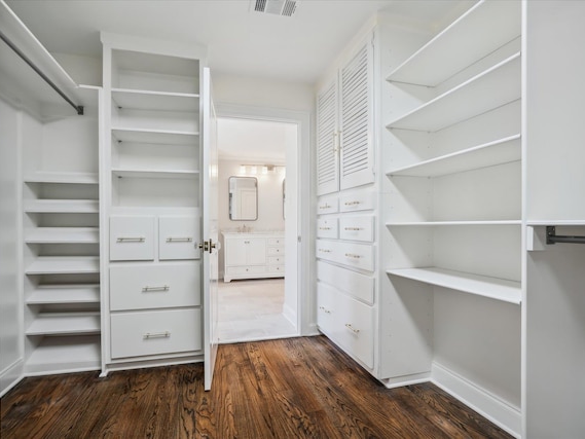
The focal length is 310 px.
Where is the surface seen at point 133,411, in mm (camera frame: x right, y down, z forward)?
(-891, 1074, 1697)

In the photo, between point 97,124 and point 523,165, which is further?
point 97,124

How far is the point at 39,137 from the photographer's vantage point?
2282mm

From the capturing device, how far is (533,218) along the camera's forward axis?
45.3 inches

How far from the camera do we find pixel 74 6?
1863 millimetres

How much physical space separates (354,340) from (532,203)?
4.87 feet

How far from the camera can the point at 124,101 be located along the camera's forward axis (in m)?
2.31

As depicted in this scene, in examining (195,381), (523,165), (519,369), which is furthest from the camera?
(195,381)

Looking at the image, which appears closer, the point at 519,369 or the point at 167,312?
the point at 519,369

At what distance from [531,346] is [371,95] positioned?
1.59 m

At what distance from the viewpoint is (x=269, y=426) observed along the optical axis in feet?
5.15

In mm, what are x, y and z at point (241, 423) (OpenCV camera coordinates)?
(-268, 1060, 1592)

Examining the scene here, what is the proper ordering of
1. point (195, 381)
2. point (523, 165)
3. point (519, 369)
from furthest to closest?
point (195, 381)
point (519, 369)
point (523, 165)

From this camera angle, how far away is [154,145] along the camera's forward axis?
2.51m

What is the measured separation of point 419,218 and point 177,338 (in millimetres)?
1922

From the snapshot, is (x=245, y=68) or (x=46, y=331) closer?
(x=46, y=331)

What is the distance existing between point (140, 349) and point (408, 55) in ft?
9.00

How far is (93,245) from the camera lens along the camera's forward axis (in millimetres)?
2394

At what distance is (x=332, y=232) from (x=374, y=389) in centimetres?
116

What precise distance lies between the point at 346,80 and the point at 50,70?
1960mm

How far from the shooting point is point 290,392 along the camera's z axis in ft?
6.21

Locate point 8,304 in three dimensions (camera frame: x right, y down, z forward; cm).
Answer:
(-183, 55, 194)

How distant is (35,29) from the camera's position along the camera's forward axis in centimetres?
206
